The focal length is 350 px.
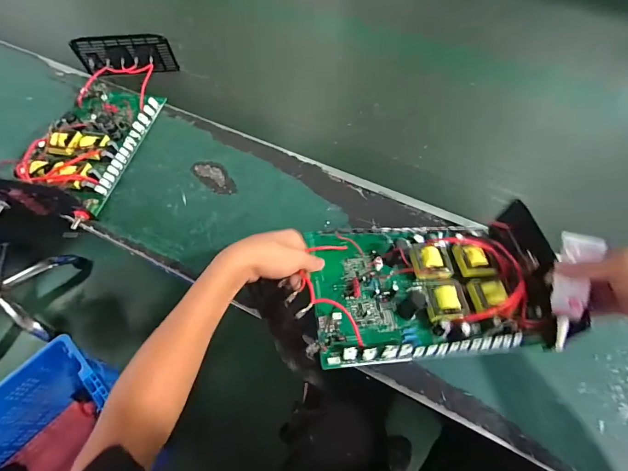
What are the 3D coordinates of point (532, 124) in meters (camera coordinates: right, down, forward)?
(0.338, -0.171, 0.541)

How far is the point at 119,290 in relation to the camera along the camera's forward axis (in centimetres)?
142.0

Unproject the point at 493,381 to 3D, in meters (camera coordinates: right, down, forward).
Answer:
(0.226, 0.185, 0.443)

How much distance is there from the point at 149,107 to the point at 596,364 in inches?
33.24

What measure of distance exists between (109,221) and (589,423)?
0.738 meters

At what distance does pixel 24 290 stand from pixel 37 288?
1.51 inches

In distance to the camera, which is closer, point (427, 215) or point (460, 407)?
point (460, 407)

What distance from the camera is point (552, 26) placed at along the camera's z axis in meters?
0.502

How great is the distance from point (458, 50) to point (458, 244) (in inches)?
17.34

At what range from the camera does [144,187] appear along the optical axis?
2.061ft

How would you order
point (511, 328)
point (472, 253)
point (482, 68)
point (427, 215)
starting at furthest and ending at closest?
point (482, 68), point (427, 215), point (472, 253), point (511, 328)

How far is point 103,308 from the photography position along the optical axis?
1394 mm

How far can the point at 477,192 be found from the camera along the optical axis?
0.584 m

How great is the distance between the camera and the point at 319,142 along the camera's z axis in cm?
102.1

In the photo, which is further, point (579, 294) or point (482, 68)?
point (482, 68)

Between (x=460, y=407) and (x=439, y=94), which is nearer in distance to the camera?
(x=460, y=407)

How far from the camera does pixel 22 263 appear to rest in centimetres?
152.0

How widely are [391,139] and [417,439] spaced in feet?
2.755

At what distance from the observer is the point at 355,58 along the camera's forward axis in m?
0.895

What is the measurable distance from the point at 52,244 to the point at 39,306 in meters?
0.373

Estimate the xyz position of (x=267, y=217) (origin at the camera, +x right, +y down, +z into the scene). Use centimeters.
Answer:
(-7.9, -3.0, 59.4)

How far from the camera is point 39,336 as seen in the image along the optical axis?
123.4cm

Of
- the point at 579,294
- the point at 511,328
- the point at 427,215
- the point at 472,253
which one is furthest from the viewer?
the point at 427,215
